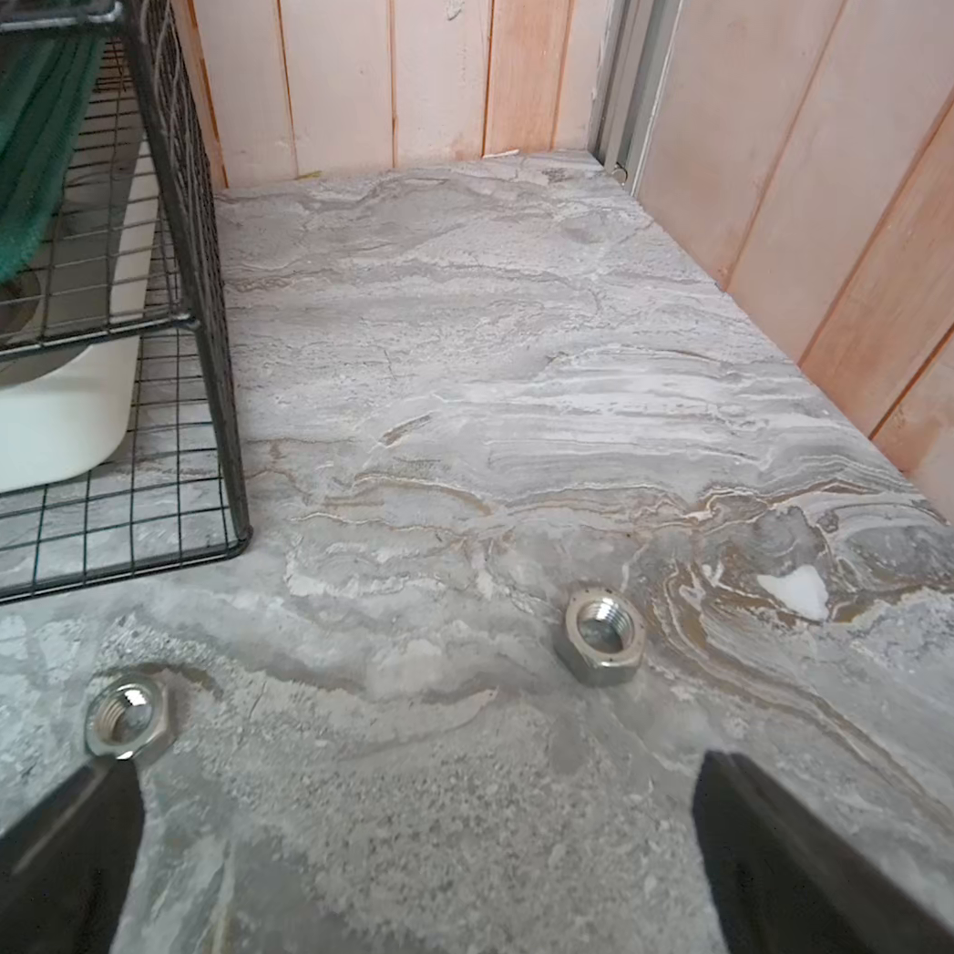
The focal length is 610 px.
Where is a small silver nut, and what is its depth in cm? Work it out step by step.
Location: (600, 643)
Edge pixels: (557, 636), (644, 636)
Span in pixels = 644 - 557 = 87 px
Real span: about 2.7 cm
Depth = focal length * real span / span in pixels = 610 * 2.7 / 87 = 18.9 cm
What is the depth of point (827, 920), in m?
0.066
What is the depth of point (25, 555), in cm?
21.1
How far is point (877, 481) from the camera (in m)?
0.245
